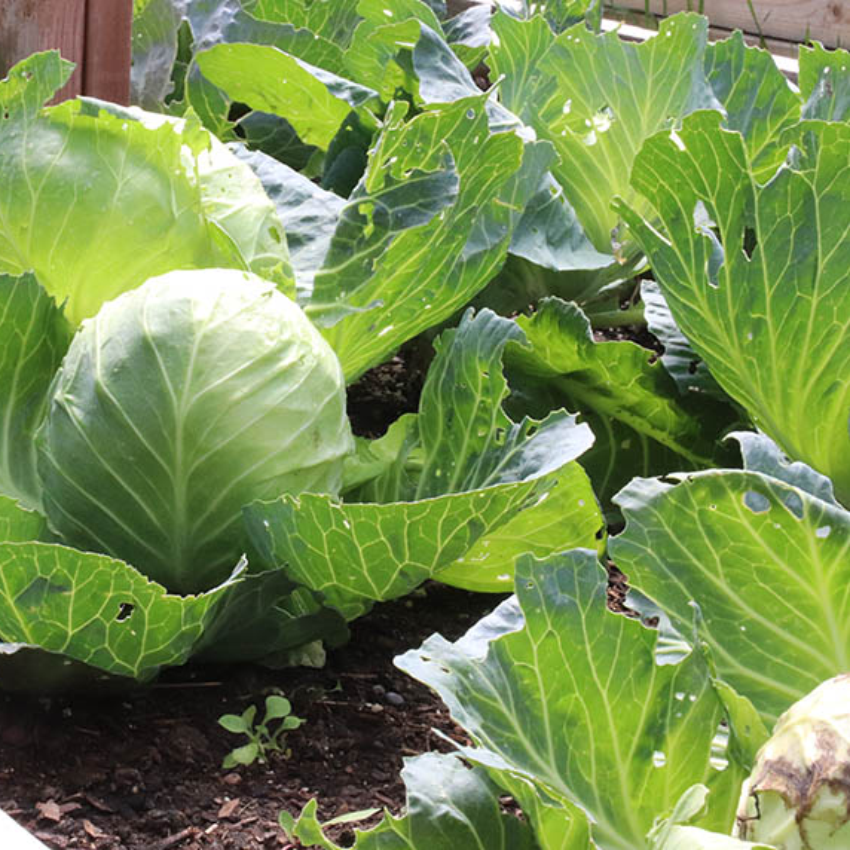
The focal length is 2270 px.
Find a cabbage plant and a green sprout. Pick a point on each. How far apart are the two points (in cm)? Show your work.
Cabbage plant: pixel (103, 421), depth ≈ 113.7 cm
Green sprout: pixel (260, 731), depth ≈ 115.2 cm
Difference in the image plane ≈ 17.6 cm
Depth difference = 115.2 − 113.7 = 1.5 cm
Distance = √(difference in the image plane² + depth difference²) = √(17.6² + 1.5²) = 17.7 cm
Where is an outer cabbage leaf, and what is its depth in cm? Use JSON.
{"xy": [11, 523], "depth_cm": 116.2}
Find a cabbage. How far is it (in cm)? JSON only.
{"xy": [189, 424], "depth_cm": 113.3}
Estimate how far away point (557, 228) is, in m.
1.51
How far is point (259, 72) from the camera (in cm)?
157.3
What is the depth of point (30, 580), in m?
1.08
